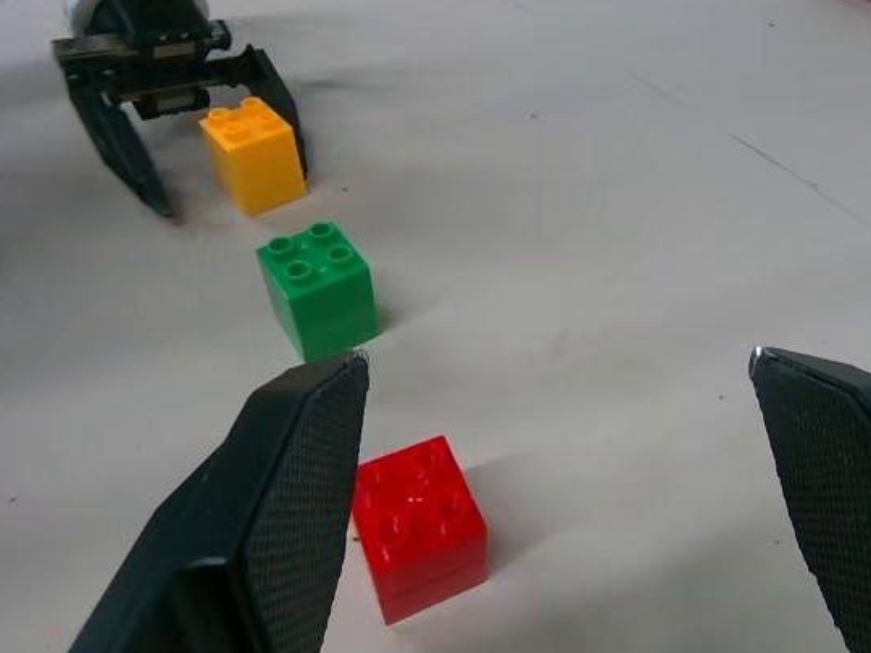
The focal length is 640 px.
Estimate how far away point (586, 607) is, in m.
0.173
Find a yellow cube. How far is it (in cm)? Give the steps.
Pixel: (252, 141)
Edges: (240, 108), (275, 207)
Span in the image = √((275 - 240)² + (207 - 108)²) = 105 px
Actual span ≈ 4.6 cm
Depth = focal length · actual span / span in the image = 640 · 4.6 / 105 = 28.0 cm
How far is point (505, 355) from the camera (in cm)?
23.7
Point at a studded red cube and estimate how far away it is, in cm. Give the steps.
Pixel: (420, 523)
Edges: (363, 548), (476, 507)
Span in the image = √((476 - 363)² + (548 - 507)²) = 120 px
Actual span ≈ 2.8 cm
Depth = focal length · actual span / span in the image = 640 · 2.8 / 120 = 14.9 cm
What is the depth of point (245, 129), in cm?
27.4
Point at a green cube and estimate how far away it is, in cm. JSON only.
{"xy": [316, 276], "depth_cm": 21.6}
